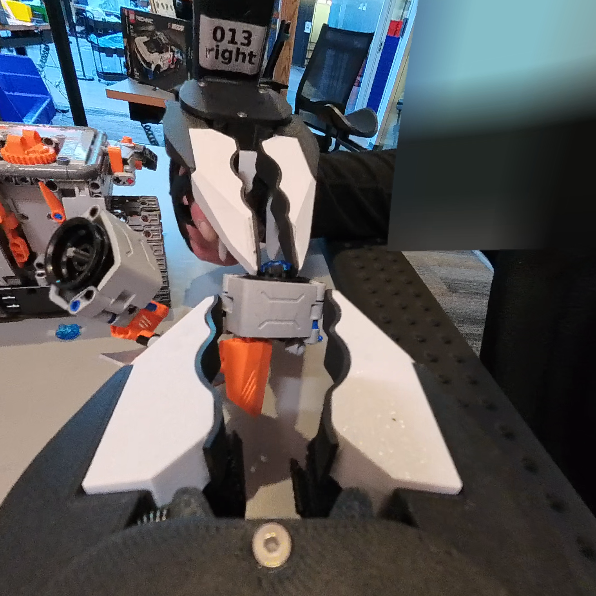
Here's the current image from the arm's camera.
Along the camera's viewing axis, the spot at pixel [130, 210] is 244 mm out.
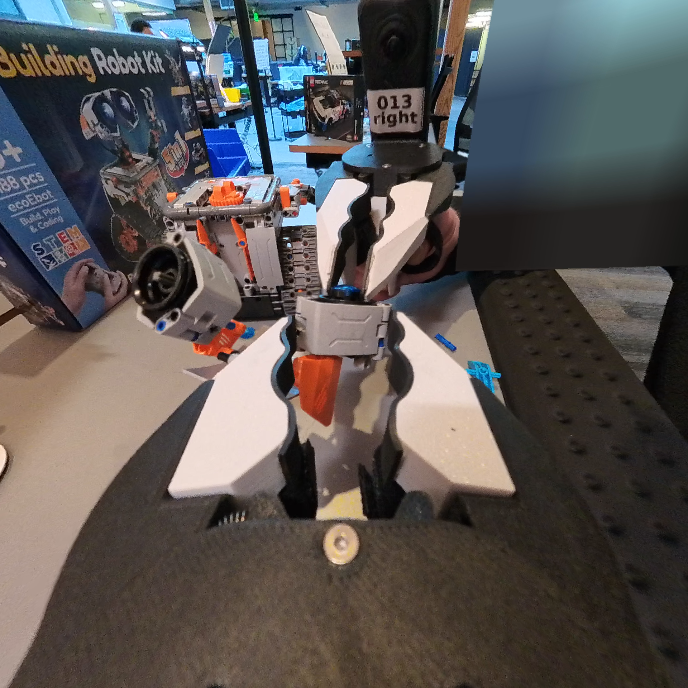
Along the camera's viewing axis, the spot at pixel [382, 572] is 46 mm out.
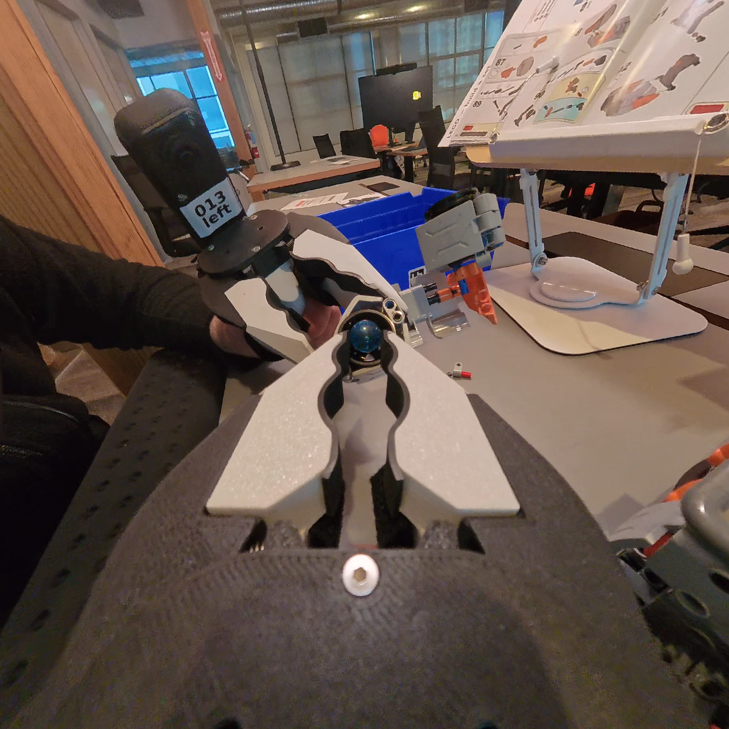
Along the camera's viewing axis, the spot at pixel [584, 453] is 223 mm out.
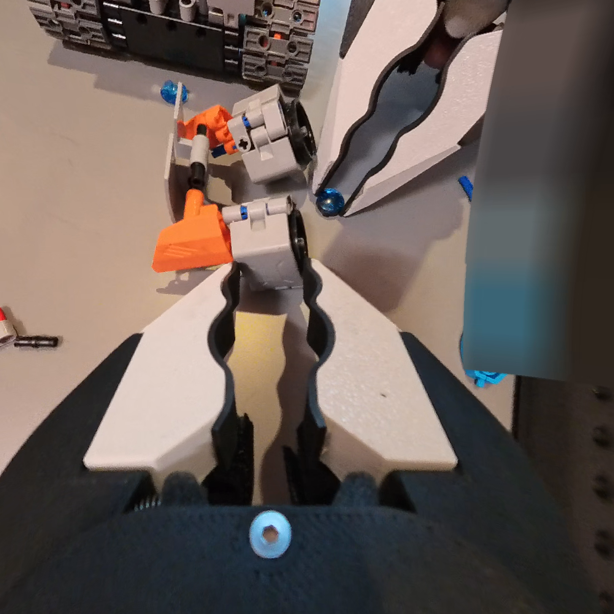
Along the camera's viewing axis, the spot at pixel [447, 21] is 161 mm out.
